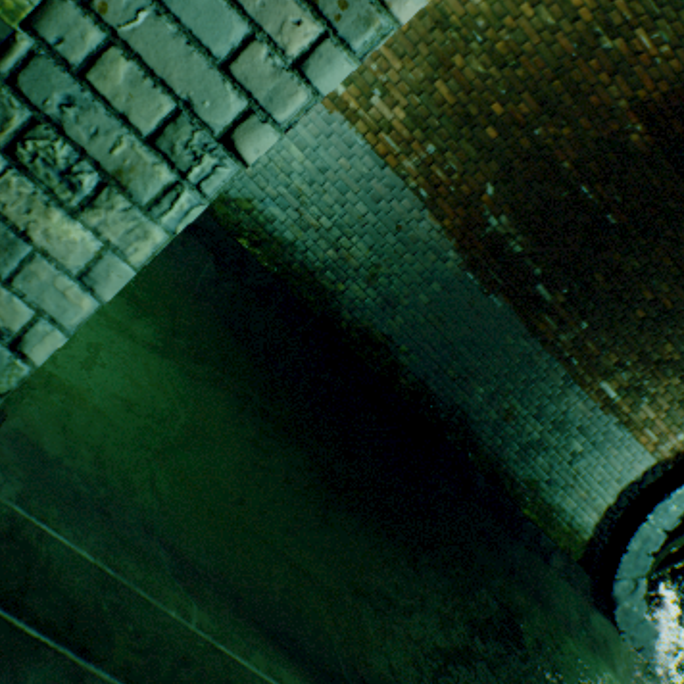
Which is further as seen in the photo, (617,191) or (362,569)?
(617,191)

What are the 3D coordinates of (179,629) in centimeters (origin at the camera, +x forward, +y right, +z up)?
(215, -53, -90)

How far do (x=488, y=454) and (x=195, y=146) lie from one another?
7.32 meters

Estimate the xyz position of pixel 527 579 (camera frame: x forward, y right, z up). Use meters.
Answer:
(7.99, 2.16, -2.69)

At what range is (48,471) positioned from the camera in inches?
97.5

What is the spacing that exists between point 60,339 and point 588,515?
337 inches

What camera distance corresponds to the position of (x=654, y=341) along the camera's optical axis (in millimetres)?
7473

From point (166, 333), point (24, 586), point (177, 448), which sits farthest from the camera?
point (166, 333)

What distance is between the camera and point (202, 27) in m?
0.96

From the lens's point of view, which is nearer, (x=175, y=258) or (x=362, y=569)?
(x=362, y=569)

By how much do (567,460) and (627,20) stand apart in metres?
5.22

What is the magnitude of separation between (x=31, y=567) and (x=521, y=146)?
5.71 meters

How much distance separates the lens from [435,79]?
18.8 feet

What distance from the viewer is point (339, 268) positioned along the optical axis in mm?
6506

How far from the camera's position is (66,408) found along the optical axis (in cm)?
302

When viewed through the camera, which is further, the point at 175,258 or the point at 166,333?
the point at 175,258

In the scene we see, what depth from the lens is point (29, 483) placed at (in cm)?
211

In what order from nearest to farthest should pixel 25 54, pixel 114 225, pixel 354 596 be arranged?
pixel 25 54 → pixel 114 225 → pixel 354 596

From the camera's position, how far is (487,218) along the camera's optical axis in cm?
652

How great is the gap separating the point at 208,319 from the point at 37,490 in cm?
352

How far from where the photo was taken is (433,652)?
5.00 metres

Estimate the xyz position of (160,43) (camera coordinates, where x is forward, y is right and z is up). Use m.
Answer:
(0.96, -0.31, 0.51)

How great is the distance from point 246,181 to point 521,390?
160 inches
